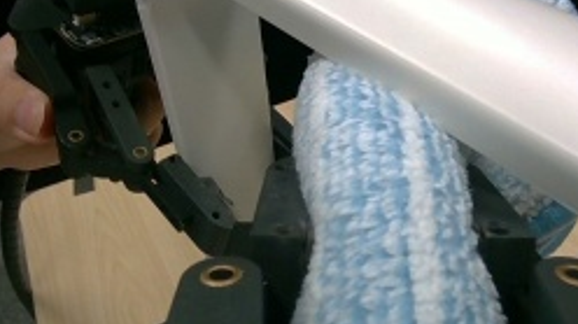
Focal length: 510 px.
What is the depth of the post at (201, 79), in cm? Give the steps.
Real size ≈ 3.4 cm
Edges: (162, 90), (263, 63)
Size in the image = √((263 - 162)² + (90 - 63)²) = 105 px
Depth = focal length × real size / size in the image = 510 × 3.4 / 105 = 16.5 cm
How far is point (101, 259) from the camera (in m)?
0.452
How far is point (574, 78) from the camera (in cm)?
7.4
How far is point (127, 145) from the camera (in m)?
0.180
